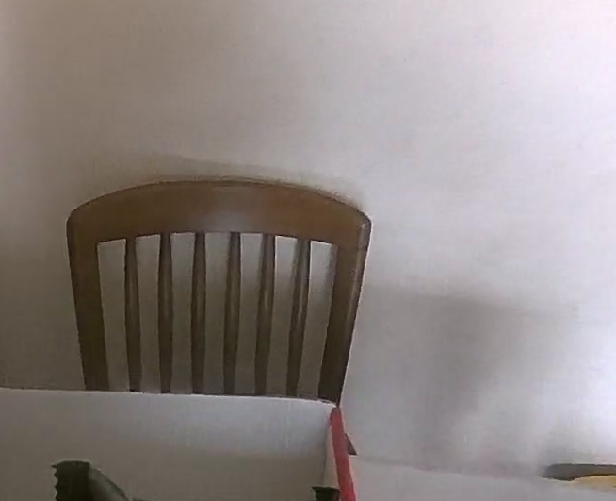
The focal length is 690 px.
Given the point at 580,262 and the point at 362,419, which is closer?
the point at 580,262

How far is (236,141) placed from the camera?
108.9cm

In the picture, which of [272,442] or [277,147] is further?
[277,147]

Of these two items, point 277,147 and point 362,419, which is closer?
point 277,147

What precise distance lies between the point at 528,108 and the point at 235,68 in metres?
0.46

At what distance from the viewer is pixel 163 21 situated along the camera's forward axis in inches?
40.15

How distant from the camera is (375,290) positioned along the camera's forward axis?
1175 mm

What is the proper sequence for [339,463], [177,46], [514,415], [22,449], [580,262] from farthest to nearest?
[514,415] → [580,262] → [177,46] → [22,449] → [339,463]

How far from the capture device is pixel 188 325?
1.13 m

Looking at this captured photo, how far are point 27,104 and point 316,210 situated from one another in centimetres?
49.6

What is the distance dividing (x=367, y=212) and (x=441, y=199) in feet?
0.40

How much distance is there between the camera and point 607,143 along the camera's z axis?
42.22 inches

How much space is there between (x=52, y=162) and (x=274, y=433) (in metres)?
0.84

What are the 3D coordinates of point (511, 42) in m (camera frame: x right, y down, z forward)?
(0.316, -0.326, 1.023)

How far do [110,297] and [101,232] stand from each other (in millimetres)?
128

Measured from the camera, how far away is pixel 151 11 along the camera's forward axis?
101.3cm

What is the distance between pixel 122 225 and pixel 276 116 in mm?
286

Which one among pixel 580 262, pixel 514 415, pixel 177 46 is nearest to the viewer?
pixel 177 46

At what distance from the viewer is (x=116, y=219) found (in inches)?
39.73

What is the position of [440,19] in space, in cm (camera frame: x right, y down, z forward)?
(20.4, -35.3, 101.4)

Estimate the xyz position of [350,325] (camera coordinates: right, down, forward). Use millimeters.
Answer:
(69, 117, 1116)

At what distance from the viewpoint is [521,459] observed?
1.29 meters

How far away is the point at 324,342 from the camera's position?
45.32 inches
